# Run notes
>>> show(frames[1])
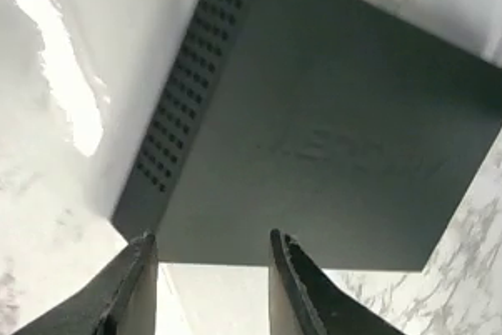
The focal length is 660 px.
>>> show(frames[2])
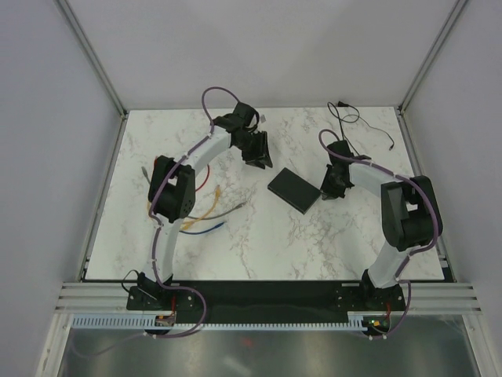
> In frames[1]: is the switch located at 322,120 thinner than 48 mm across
nope
